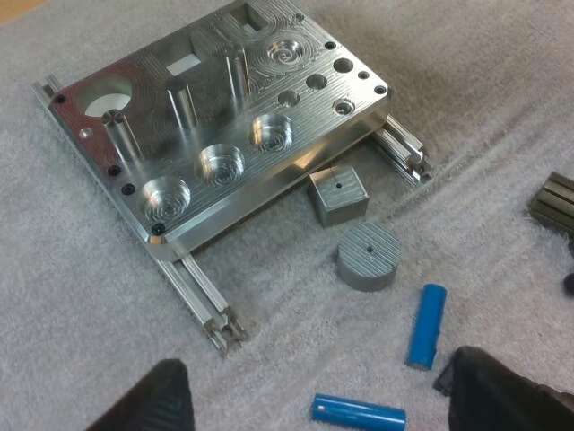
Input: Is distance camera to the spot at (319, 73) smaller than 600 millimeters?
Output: yes
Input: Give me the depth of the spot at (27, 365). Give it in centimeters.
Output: 41.7 centimeters
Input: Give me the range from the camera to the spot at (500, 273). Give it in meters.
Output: 0.448 meters
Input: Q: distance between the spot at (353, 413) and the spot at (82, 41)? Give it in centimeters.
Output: 46.9 centimeters
